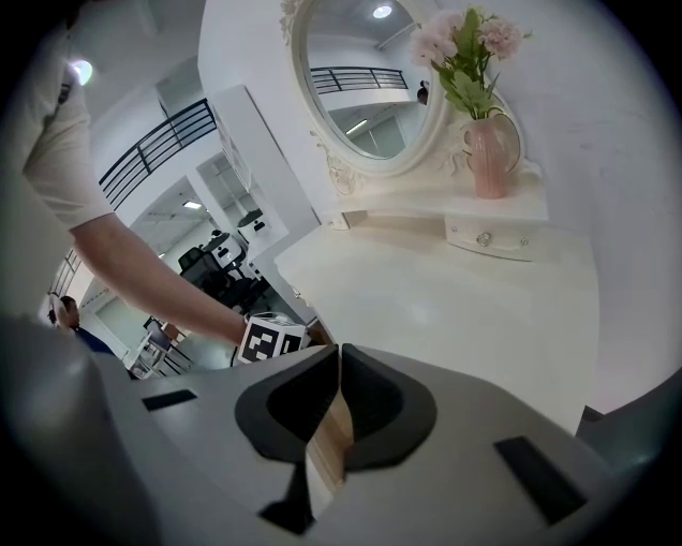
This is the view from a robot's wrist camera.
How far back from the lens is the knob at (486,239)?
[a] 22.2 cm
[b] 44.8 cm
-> [a] 22.2 cm
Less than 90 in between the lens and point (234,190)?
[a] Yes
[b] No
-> [b] No
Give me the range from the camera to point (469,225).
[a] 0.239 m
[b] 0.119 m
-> [a] 0.239 m
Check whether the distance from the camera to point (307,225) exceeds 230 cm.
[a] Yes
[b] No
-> [b] No
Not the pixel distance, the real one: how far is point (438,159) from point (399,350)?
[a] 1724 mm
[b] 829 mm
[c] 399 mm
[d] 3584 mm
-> [c] 399 mm
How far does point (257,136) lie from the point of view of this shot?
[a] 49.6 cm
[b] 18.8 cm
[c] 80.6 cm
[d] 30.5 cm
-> [c] 80.6 cm
